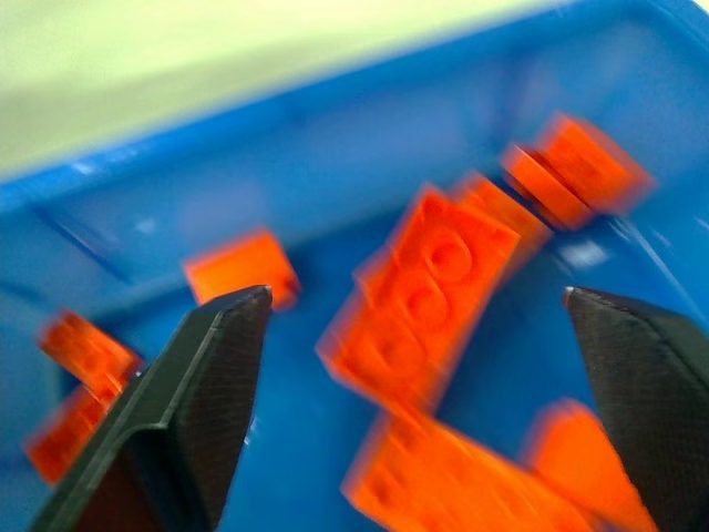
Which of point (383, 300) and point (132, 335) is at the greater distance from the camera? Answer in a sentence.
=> Point (132, 335) is the more distant one.
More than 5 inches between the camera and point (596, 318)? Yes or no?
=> no
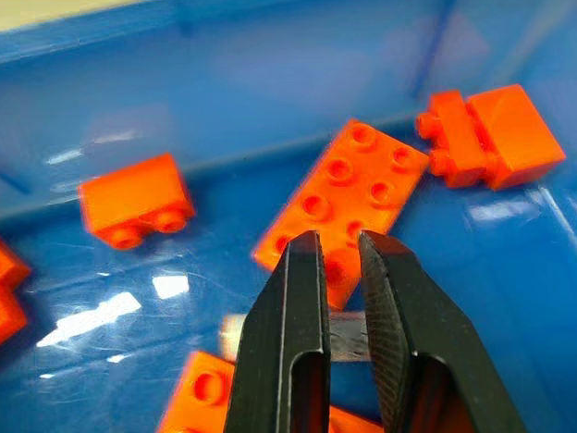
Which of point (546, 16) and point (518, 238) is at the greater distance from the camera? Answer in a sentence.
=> Point (518, 238) is the more distant one.
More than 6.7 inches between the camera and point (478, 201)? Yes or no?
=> no
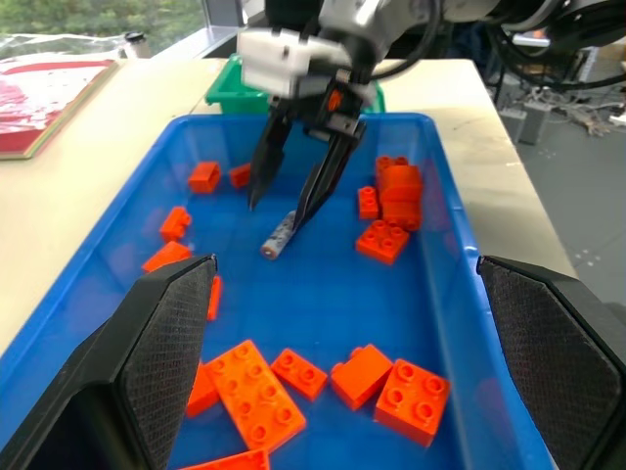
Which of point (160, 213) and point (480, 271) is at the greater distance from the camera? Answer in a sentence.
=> Point (160, 213) is the more distant one.
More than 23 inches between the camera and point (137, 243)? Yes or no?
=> no
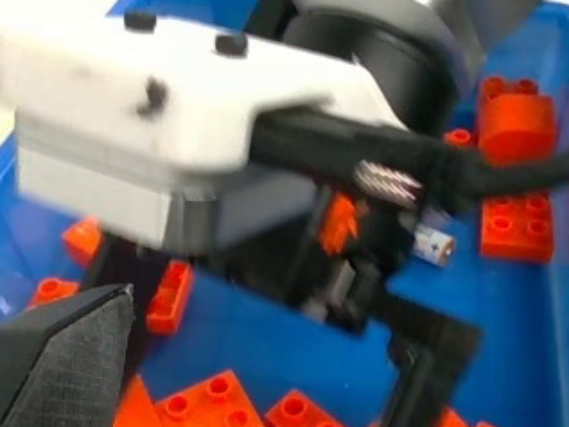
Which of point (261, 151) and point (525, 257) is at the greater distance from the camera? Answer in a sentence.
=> Point (525, 257) is the more distant one.
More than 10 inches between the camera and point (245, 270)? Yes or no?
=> no
